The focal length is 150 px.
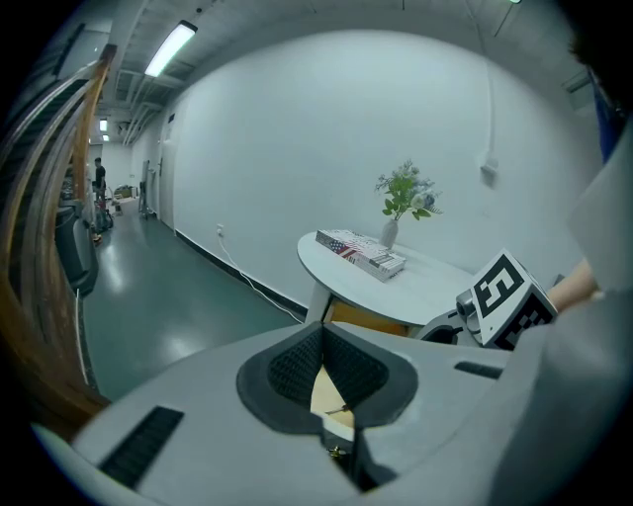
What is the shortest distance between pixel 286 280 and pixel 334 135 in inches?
38.23

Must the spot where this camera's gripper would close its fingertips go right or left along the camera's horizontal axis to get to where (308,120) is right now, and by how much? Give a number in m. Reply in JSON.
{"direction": "left", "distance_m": 0.075}

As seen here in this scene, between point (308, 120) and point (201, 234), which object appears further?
point (201, 234)

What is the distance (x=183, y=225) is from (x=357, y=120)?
2143 mm

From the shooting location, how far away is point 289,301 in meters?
1.10

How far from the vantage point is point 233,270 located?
49.47 inches

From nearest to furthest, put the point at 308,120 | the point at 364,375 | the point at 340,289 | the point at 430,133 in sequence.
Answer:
the point at 364,375 < the point at 340,289 < the point at 430,133 < the point at 308,120

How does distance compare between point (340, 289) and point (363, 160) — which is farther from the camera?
point (363, 160)

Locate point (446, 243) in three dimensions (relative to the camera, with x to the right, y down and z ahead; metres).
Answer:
(0.649, -0.040, 0.629)

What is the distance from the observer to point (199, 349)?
62.5 cm

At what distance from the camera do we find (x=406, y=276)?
0.38 m

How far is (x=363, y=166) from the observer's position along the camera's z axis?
68.7cm

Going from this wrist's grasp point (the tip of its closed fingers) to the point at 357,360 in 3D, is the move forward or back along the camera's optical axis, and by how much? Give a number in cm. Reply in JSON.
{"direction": "back", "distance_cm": 4.0}

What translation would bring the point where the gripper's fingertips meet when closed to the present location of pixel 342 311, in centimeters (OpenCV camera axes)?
(6.1, 12.6, 31.3)

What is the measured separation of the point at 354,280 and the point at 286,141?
927mm

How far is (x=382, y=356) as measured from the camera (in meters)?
0.06

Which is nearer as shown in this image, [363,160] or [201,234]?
[363,160]

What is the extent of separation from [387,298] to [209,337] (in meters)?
1.02

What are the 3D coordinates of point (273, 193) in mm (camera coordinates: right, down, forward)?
(-300, -381, 912)

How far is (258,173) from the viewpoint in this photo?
91.6cm

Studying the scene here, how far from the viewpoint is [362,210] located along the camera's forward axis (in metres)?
0.75

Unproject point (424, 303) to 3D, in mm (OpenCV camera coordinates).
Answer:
(224, 112, 270)

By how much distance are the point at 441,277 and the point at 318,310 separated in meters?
0.45

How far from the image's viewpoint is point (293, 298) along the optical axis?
1.08 metres

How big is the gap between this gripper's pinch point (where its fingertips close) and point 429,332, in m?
0.18

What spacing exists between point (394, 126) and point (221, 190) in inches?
52.04

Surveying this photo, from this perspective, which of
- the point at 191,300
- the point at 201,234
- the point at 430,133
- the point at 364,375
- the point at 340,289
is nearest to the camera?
the point at 364,375
